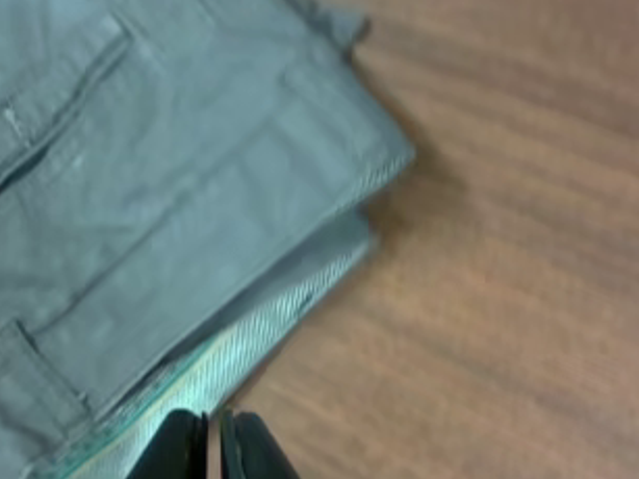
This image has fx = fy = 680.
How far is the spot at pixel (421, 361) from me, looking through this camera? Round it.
about 27 cm
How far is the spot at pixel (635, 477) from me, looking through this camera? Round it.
about 25 cm
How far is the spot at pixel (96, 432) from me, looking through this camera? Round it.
about 26 cm
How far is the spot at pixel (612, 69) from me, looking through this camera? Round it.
about 26 cm
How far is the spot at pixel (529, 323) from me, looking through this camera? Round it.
about 26 cm
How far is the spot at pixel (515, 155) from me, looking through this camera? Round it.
about 27 cm
